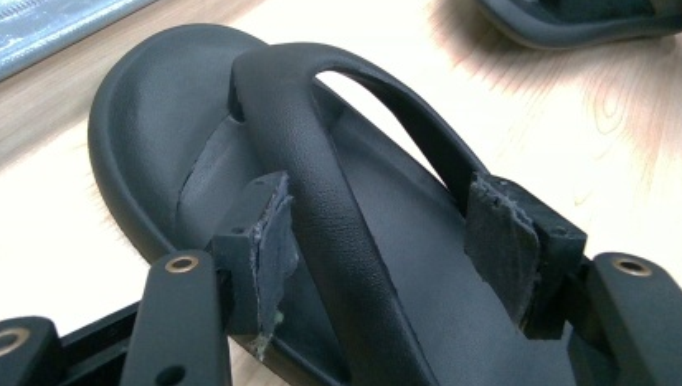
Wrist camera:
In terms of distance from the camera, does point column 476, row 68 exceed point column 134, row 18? Yes
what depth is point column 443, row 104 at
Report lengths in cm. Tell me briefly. Roughly 22.7 centimetres.
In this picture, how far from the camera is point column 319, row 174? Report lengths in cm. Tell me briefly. Somewhere near 9.5 centimetres.
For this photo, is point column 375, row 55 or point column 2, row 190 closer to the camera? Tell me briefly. The closer one is point column 2, row 190.
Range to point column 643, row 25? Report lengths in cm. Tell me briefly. 30.0 centimetres.
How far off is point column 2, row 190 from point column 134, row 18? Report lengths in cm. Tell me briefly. Roughly 10.9 centimetres.
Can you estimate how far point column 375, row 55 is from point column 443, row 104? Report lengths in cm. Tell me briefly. They're about 5.4 centimetres apart.
